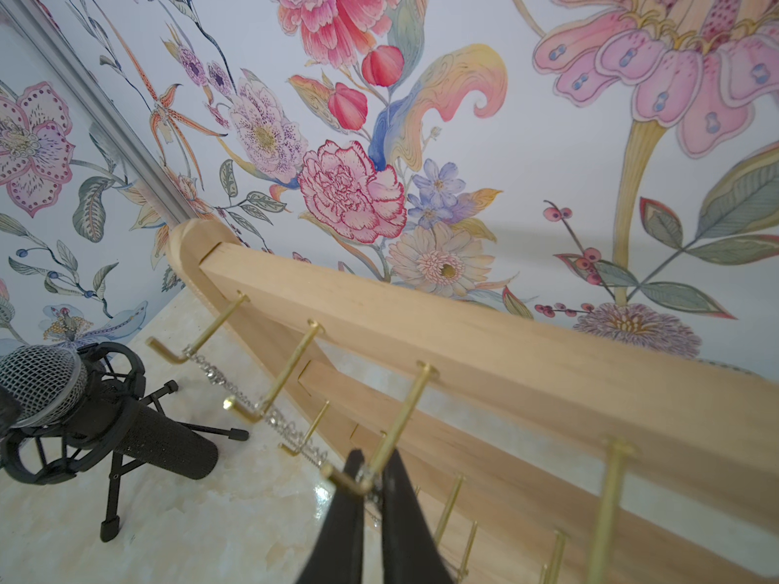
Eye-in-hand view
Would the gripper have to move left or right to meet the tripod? left
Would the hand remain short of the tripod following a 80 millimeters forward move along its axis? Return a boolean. true
